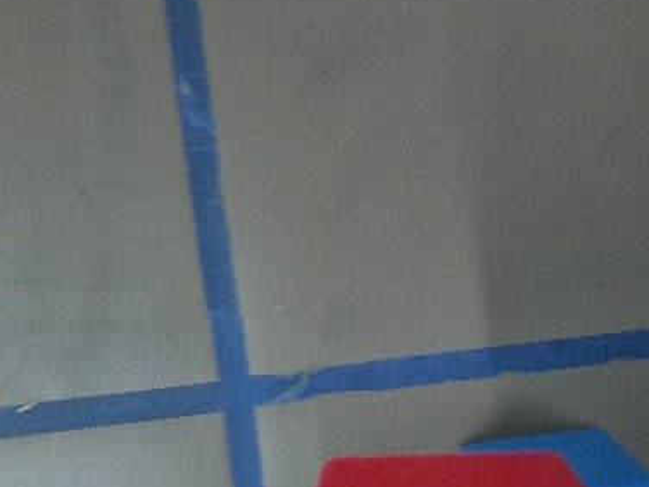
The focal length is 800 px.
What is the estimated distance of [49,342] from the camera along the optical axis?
25.4 centimetres

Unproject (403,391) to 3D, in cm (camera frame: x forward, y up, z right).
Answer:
(25.2, -4.7, 2.5)

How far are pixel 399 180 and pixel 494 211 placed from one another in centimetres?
3.1

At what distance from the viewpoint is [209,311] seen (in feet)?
0.825

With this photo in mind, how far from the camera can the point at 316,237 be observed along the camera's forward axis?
0.249 m

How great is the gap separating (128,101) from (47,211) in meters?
0.042

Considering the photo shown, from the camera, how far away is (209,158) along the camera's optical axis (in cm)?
24.8

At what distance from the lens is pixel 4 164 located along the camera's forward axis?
250 mm

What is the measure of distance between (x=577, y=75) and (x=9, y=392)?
7.92 inches

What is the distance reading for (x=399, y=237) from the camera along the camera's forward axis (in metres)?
0.248

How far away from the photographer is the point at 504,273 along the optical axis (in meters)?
0.248

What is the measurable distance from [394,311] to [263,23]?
0.313 feet

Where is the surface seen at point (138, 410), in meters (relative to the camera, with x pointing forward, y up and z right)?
(0.255, -0.053, -0.058)

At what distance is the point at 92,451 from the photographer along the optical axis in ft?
0.841

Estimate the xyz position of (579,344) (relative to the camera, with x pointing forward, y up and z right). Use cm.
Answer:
(24.9, -3.2, 8.2)

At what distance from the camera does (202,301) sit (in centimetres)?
25.1

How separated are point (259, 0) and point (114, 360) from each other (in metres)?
0.118

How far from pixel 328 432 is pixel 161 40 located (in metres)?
0.130
